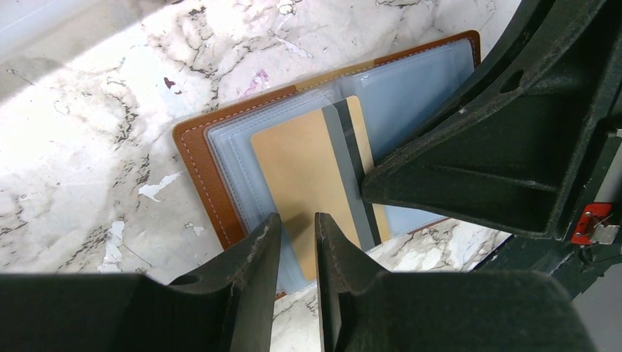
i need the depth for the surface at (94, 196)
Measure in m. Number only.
0.128

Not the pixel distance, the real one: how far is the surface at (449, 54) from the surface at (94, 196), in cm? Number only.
17.6

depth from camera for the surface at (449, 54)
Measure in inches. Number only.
6.3

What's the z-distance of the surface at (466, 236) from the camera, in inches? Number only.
9.0

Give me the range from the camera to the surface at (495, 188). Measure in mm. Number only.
138

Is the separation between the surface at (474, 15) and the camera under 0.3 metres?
Yes.

